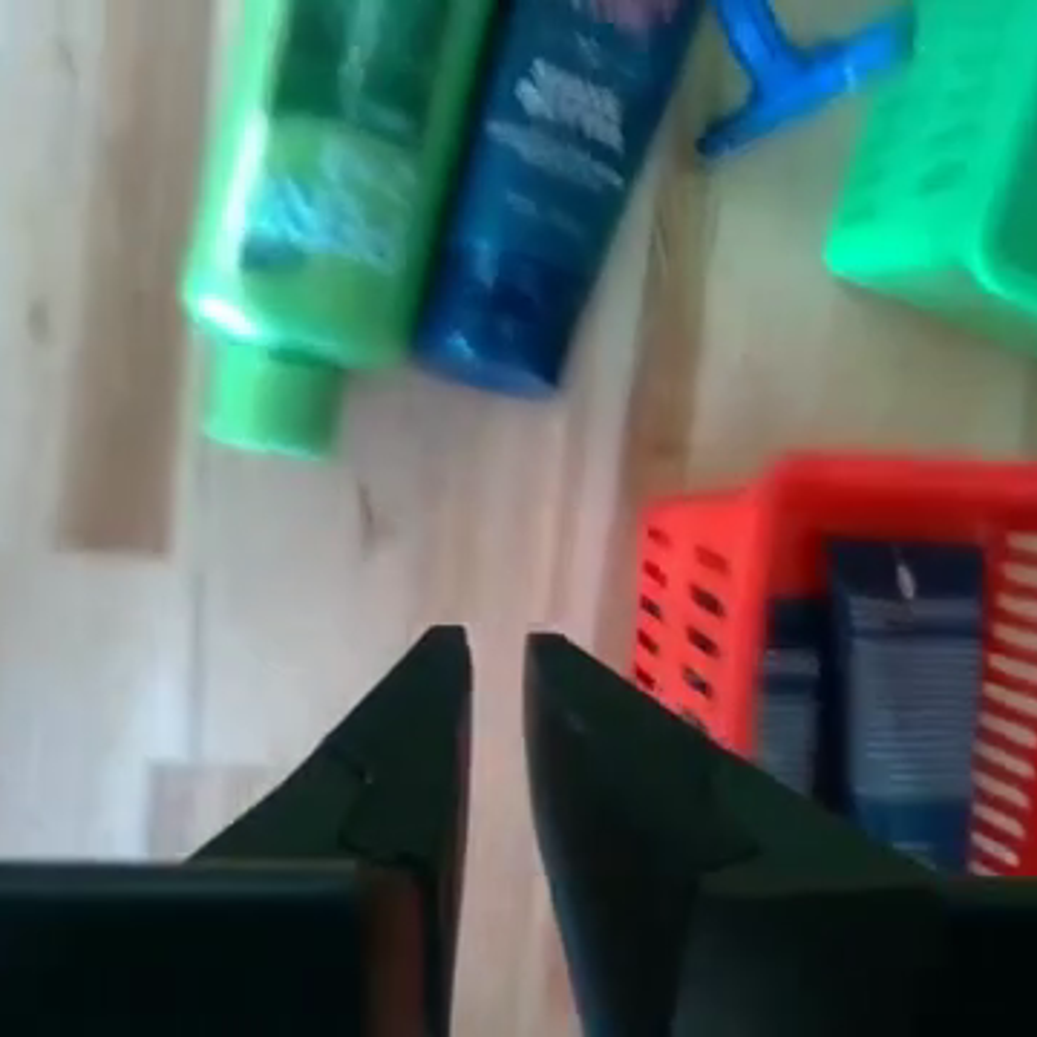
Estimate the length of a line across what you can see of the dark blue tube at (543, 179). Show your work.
Real size: about 3.1 cm
Endpoints: (462, 153), (623, 206)
Apparent size = sqrt((623 - 462)^2 + (206 - 153)^2) = 169 px
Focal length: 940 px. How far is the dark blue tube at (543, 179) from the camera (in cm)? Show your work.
Distance from the camera = focal length * real size / apparent size = 940 * 3.1 / 169 = 17.2 cm
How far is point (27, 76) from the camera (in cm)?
15.9
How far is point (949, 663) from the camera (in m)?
0.20
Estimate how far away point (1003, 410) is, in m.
0.22
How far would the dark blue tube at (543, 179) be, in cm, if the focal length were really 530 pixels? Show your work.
Distance from the camera = focal length * real size / apparent size = 530 * 3.1 / 169 = 9.7 cm
